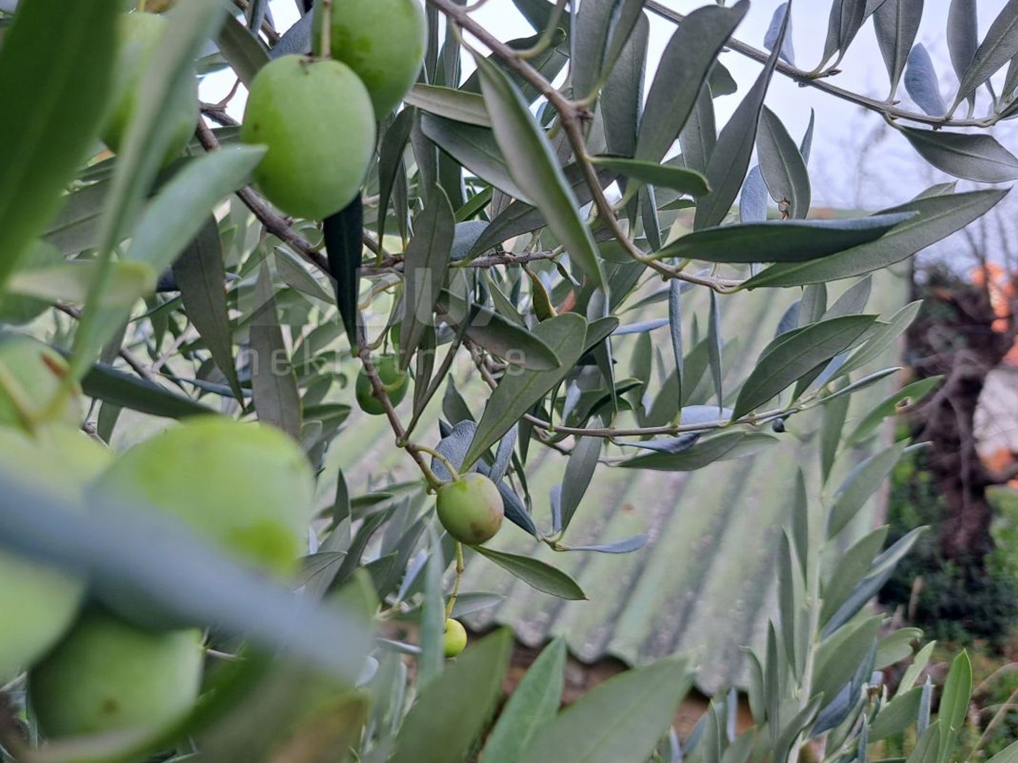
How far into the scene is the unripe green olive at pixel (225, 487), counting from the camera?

Roughly 14.3 cm.

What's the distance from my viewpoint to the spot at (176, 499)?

Roughly 14.2 cm.

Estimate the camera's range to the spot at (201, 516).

Roughly 14.2 cm.

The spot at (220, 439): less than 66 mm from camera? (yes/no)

No.

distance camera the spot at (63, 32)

Roughly 14.0 cm.

